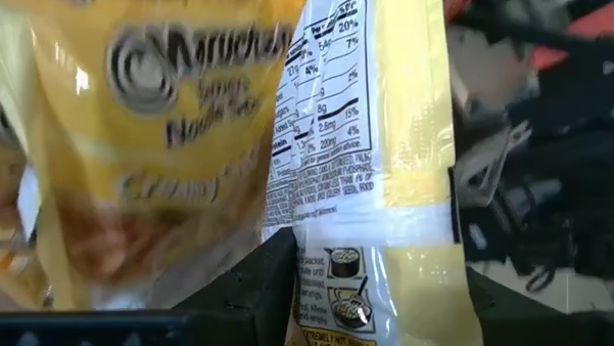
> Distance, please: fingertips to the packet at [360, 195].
approx. 40 mm
